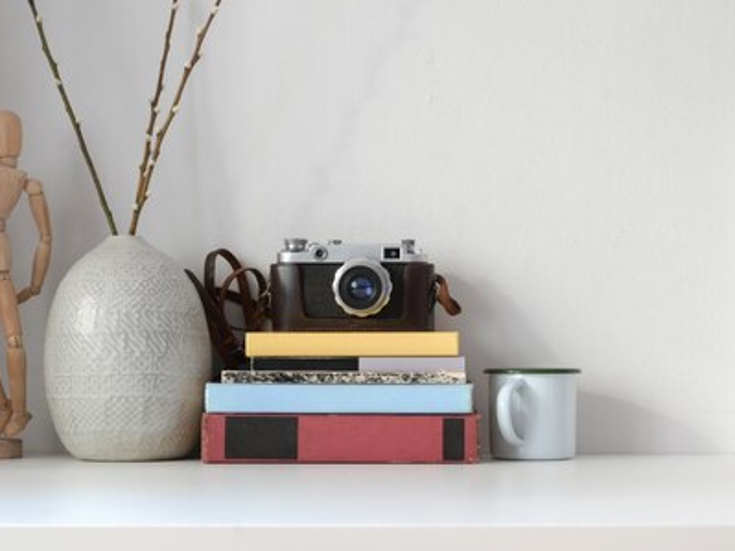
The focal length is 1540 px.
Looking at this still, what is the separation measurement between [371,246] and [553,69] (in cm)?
29

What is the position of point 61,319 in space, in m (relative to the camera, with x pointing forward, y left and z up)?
(1.49, 0.29, -0.04)

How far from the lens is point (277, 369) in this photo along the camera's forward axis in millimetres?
1451

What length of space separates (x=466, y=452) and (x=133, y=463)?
319 millimetres

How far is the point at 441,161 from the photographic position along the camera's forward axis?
1.62 m

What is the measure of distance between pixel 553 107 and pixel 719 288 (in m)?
0.26

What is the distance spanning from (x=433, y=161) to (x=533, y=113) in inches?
4.6

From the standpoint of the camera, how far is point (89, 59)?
1642 millimetres

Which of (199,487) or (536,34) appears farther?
(536,34)

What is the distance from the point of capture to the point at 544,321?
1.61 metres

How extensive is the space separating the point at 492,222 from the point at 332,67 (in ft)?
0.77

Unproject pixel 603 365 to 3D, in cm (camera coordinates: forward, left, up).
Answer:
(161, -25, -10)

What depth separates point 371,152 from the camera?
162 centimetres

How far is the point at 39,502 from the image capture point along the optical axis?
1121 millimetres

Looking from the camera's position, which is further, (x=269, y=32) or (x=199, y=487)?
(x=269, y=32)

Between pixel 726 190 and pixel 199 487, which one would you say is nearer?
pixel 199 487

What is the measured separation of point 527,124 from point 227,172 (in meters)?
0.32

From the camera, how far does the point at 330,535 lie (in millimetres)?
960

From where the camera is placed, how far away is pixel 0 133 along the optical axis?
1.55 m

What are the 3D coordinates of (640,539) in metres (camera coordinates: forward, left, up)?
(0.96, -0.17, -0.16)

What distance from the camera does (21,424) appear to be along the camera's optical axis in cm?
156
